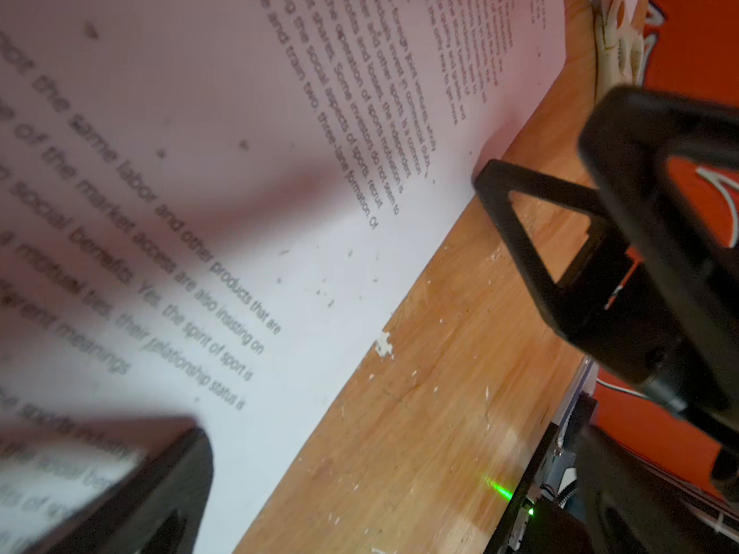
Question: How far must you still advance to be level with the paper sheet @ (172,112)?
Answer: The paper sheet @ (172,112) is 10 mm ahead.

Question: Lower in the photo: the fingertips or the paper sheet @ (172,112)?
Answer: In the photo, the fingertips appear lower than the paper sheet @ (172,112).

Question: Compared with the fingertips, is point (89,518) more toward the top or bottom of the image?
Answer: Point (89,518) is nearer the bottom of the image than the fingertips.

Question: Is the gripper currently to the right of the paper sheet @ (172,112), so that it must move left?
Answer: yes

